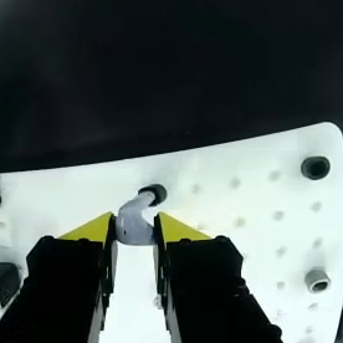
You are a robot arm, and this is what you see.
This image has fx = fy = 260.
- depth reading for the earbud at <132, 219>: 10 cm
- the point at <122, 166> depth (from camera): 14 cm
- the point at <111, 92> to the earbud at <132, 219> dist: 8 cm
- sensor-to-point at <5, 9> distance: 17 cm
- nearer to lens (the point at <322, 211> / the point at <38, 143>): the point at <322, 211>
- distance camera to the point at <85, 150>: 15 cm
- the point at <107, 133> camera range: 15 cm
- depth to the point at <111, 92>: 15 cm
